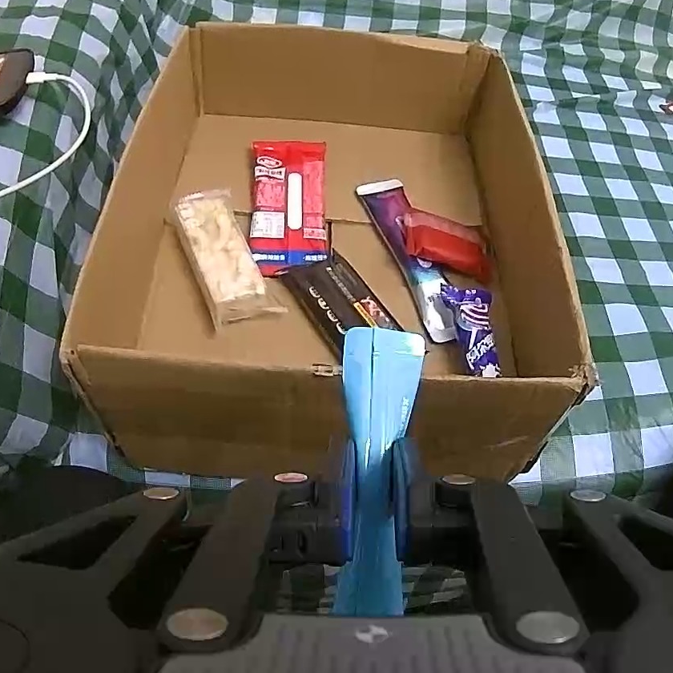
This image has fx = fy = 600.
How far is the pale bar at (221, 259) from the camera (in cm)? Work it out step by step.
Physical span ≈ 4.3 cm
Edges: (193, 272), (249, 248)
Span in the image = √((249 − 193)² + (272 − 248)²) = 61 px
Distance from the camera = focal length × physical span ÷ span in the image = 600 × 4.3 ÷ 61 = 42.3 cm
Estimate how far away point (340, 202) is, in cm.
48.3
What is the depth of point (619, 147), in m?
0.621
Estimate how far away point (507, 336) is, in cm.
41.7
